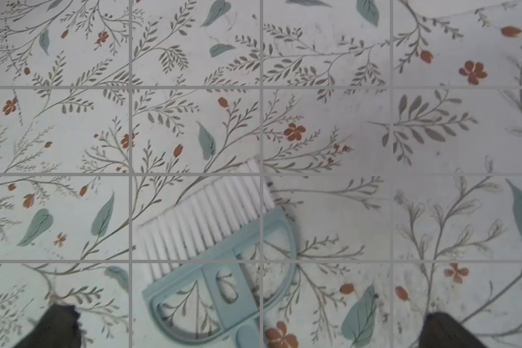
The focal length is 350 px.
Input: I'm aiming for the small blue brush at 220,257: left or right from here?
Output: left
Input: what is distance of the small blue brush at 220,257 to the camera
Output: 0.236 metres
